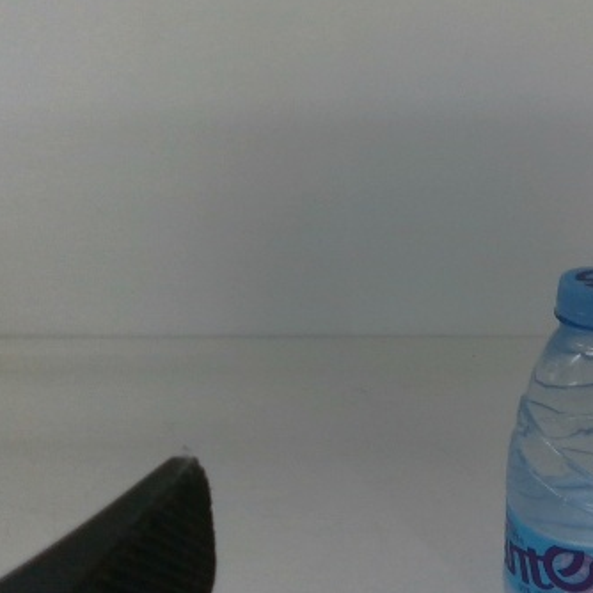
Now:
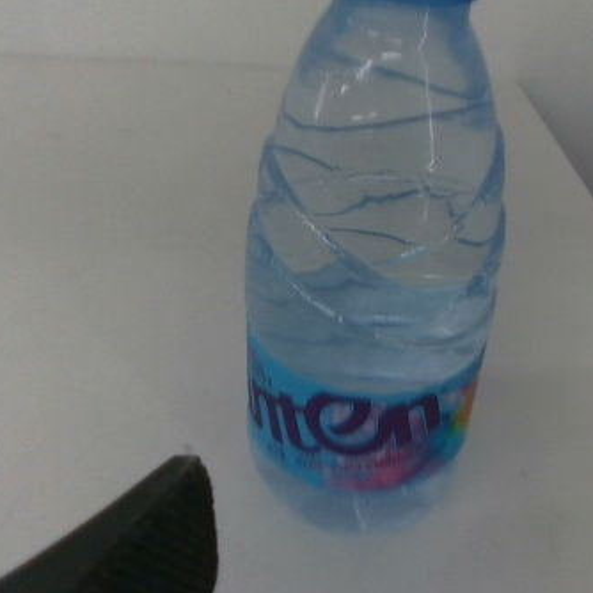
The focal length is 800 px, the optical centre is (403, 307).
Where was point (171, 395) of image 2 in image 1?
[448, 562]
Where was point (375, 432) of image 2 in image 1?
[587, 575]
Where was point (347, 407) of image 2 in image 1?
[569, 556]
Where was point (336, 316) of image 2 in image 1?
[562, 498]
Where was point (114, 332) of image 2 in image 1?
[407, 521]
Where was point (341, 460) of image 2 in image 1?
out of view
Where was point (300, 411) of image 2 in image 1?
[540, 559]
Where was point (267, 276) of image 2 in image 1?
[522, 474]
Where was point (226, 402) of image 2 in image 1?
[484, 568]
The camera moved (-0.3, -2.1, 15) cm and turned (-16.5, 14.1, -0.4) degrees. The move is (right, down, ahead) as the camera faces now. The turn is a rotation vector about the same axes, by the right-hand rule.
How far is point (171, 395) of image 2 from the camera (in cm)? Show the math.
In image 1: (448, 562)
Lens distortion: small
With the camera's turn undone = (448, 562) rotated by (16.5, -14.1, 0.4) degrees = (249, 324)
Parallax in x = 249 - 171 = 78 px
Pixels from centre = 249 - 403 = -154 px
Depth = (focal length * move right - pixels from centre * move ahead) / parallax = (800 * (-0.3) - (-154) * 15) / 78 = (-240 - (-2310)) / 78 = 2070 / 78 = 26.5 cm
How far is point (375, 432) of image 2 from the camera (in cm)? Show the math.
In image 1: (587, 575)
Lens distortion: small
With the camera's turn undone = (587, 575) rotated by (16.5, -14.1, 0.4) degrees = (381, 331)
Parallax in y = 331 - 432 = -101 px
Pixels from centre = 331 - 307 = 24 px
Depth = (focal length * move down - pixels from centre * move ahead) / parallax = (800 * (-2.1) - 24 * 15) / (-101) = (-1680 - 360) / (-101) = -2040 / (-101) = 20.2 cm
